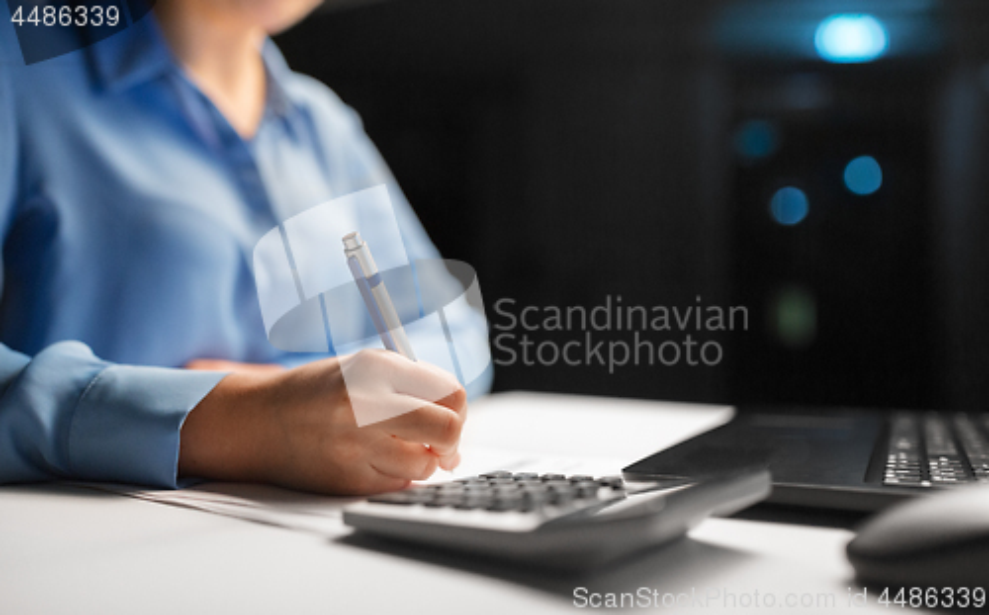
**Let me know the depth of the spot at column 20, row 459. Roughly is fine. Use a full sentence.**
Seen from the camera, the spot at column 20, row 459 lies at a depth of 0.59 m.

**whats closer to the camera the pen or the calculator
Use a full sentence.**
For the pen versus the calculator, closer to the camera is the calculator.

**Farther one, the spot at column 173, row 32 or the spot at column 82, row 441? Use a full sentence.**
From the camera's viewpoint, the farther of the spot at column 173, row 32 and the spot at column 82, row 441 is the spot at column 173, row 32.

**Looking at this photo, what's the depth of the spot at column 22, row 382? Roughly is fine. Use a full sentence.**
Along the camera's viewing axis, the spot at column 22, row 382 is 0.59 m out.

**Between the calculator at column 554, row 513 and the pen at column 376, row 295, how far is it? Roughly is fine. Use a full sentence.**
A string stretched from the pen at column 376, row 295 to the calculator at column 554, row 513 would measure 0.18 m.

